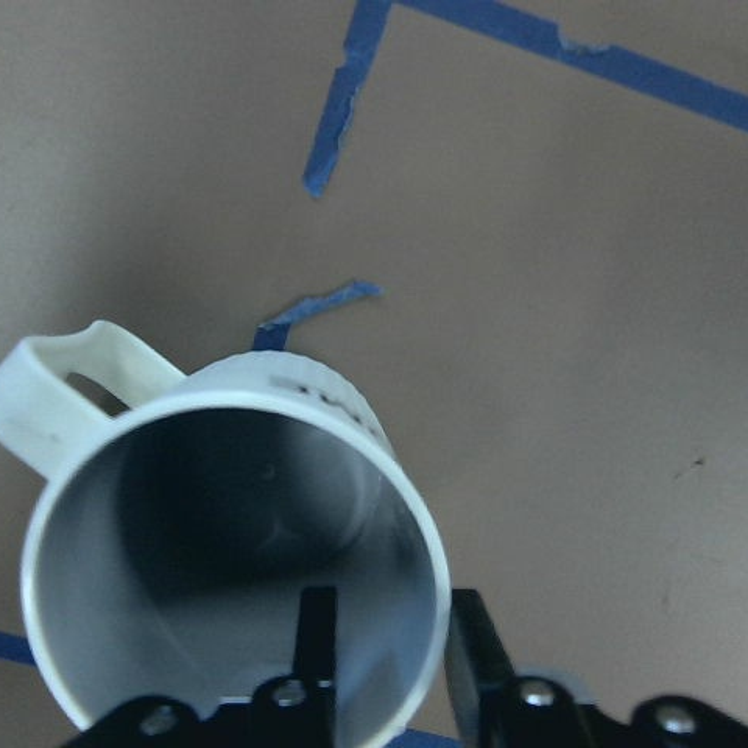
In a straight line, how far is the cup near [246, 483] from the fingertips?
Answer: 0.087 meters
